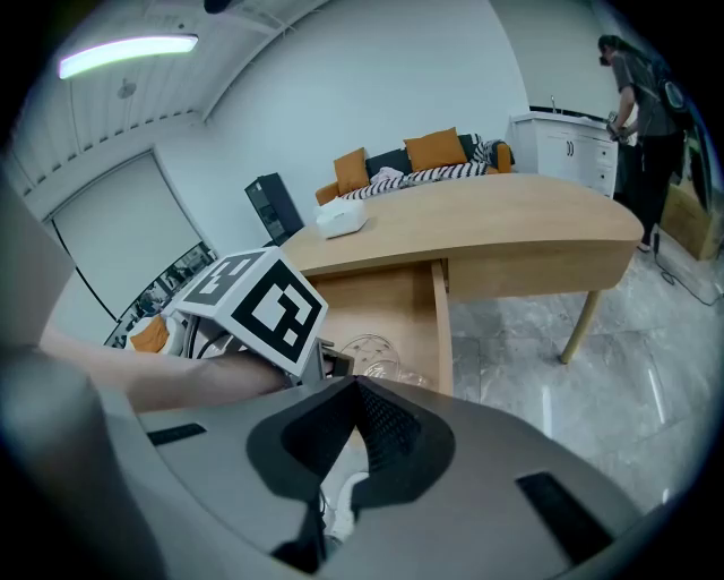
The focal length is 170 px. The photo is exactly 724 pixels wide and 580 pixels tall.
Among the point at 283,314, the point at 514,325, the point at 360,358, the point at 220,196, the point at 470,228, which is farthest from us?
the point at 220,196

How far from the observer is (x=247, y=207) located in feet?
8.26

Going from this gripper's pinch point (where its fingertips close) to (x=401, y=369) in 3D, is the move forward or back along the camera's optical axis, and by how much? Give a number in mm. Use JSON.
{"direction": "forward", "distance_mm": 144}

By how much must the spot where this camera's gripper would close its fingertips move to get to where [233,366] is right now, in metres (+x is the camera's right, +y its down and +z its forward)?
(-0.080, -0.002, -0.006)

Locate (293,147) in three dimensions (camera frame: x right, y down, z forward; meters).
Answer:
(-0.826, -1.894, 1.747)

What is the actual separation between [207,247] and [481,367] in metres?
3.39

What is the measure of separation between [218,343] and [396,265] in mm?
329

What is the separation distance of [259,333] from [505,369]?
2.118 feet

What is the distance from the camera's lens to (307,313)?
0.12m

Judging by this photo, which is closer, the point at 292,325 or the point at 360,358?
the point at 292,325

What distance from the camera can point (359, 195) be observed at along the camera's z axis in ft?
4.69

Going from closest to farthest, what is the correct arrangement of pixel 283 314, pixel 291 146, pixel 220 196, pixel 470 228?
pixel 283 314
pixel 470 228
pixel 291 146
pixel 220 196

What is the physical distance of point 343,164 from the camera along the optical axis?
1638mm

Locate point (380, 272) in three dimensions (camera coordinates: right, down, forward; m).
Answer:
(0.052, -0.048, 0.378)

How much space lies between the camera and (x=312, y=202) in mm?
2262

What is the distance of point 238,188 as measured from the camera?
91.17 inches

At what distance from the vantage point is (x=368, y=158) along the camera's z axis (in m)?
1.65

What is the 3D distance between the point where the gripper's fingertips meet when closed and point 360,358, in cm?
19.3

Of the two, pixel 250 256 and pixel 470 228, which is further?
pixel 470 228

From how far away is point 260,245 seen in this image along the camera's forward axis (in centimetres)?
284.1

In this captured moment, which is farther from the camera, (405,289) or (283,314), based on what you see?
(405,289)

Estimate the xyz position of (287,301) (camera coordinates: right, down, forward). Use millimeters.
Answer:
(-46, 5, 108)

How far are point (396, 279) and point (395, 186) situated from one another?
125.0cm

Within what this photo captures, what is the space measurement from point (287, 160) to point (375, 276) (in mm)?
2524

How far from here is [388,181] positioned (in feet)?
4.47

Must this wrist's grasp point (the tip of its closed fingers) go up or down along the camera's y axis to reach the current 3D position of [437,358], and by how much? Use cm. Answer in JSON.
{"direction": "down", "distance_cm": 4.5}

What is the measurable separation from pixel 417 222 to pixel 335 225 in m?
0.18
